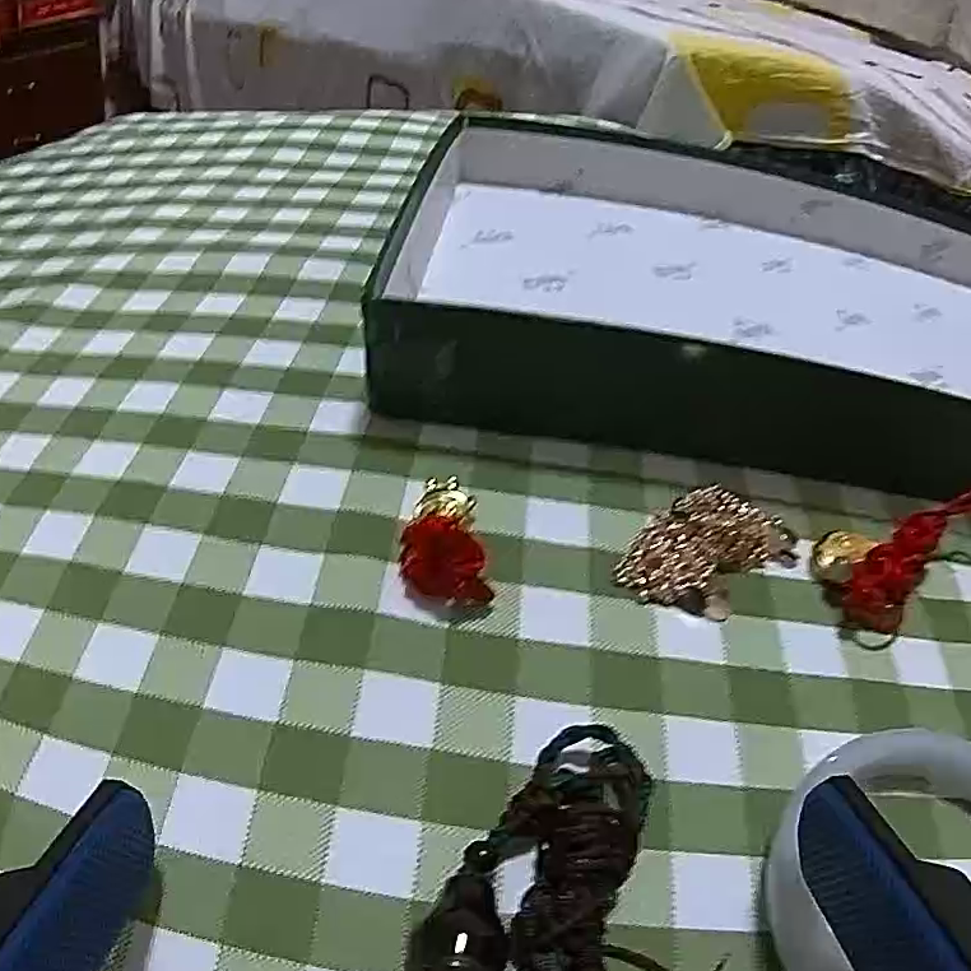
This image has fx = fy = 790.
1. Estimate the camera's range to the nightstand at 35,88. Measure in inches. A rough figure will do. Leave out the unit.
59
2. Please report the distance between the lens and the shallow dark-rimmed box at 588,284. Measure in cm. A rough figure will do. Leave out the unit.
28
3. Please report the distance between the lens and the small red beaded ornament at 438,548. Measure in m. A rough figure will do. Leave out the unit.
0.16
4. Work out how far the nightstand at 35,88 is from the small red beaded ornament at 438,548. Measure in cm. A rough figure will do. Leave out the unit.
214
